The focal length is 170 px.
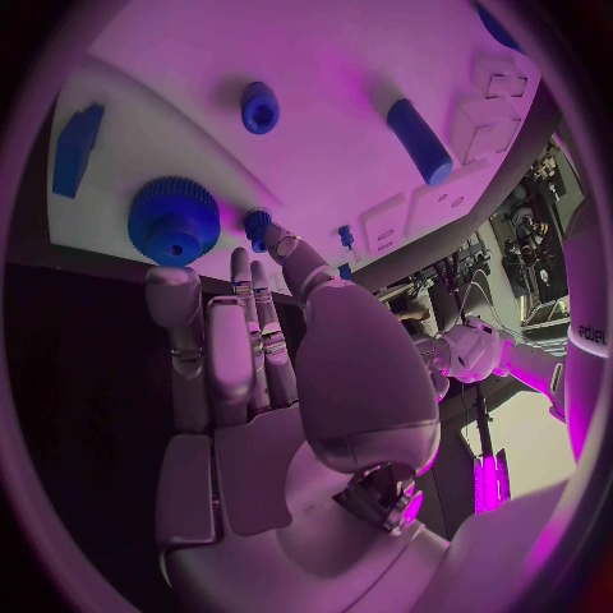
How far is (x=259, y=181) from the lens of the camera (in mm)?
97

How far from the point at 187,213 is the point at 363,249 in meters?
0.229

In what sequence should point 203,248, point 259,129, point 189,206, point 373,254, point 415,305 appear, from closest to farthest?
point 259,129 < point 189,206 < point 203,248 < point 373,254 < point 415,305

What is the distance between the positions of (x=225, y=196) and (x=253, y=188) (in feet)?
0.061

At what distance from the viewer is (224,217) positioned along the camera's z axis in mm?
112

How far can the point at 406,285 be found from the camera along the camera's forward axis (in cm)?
142.7

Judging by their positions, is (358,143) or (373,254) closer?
(358,143)

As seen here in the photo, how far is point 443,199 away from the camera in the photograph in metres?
0.155

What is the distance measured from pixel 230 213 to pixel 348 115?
91 millimetres

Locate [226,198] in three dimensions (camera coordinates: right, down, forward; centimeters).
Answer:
(-4.9, -5.6, 9.8)

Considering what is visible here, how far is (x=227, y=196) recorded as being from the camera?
9.7 centimetres

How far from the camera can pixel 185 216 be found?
0.080 meters

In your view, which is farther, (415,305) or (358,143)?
(415,305)

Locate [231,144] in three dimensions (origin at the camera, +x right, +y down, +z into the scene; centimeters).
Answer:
(-3.2, -6.0, 6.3)

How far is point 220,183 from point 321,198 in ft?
0.250

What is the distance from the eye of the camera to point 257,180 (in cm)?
9.6

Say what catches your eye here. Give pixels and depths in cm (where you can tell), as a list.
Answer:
- block [77, 147]
- small blue gear [259, 226]: 11.5 cm
- blue peg [259, 109]
- cylinder [419, 142]: 5.4 cm
- large blue gear [173, 219]: 7.5 cm

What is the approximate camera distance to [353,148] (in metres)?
0.089
